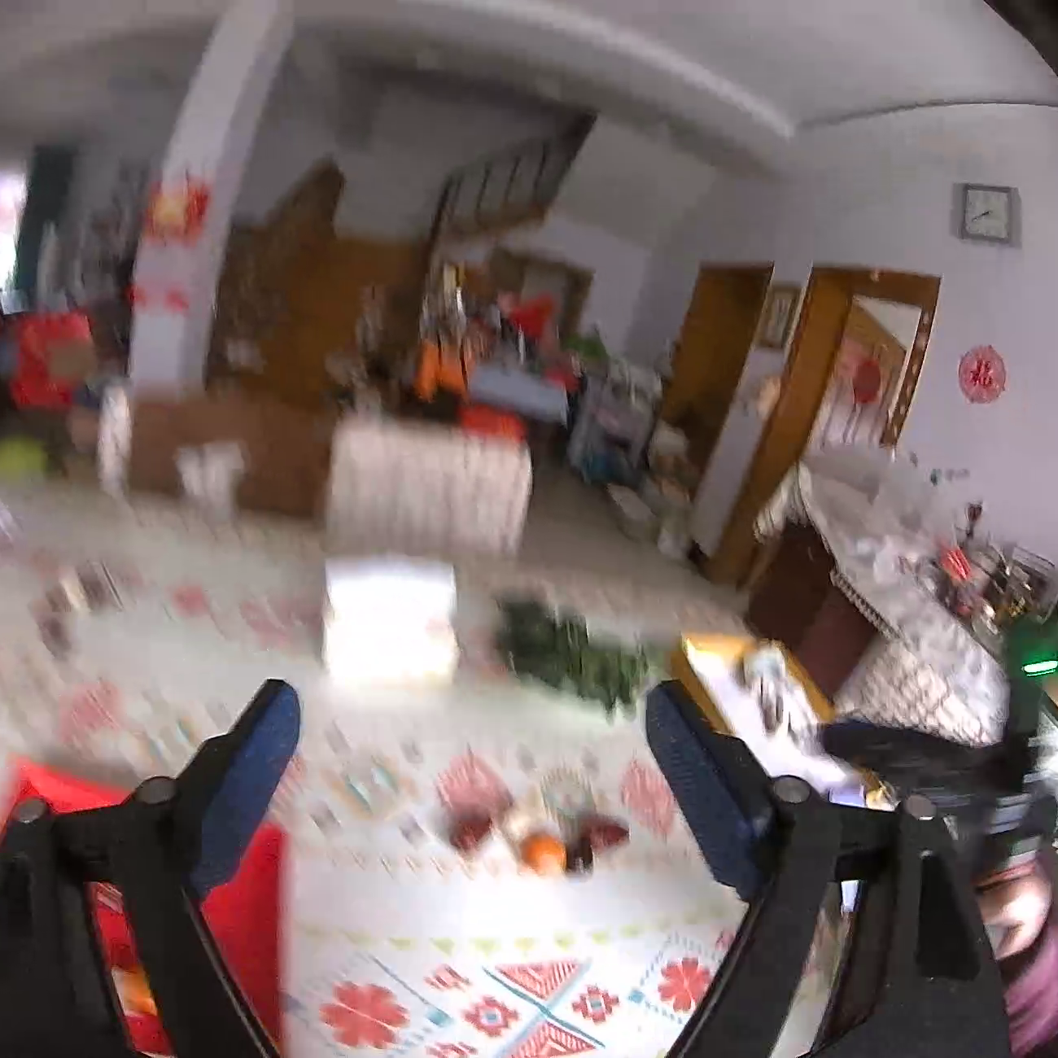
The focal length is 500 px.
width of the white box (millimetres):
141
closer: the table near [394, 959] or the white box:
table
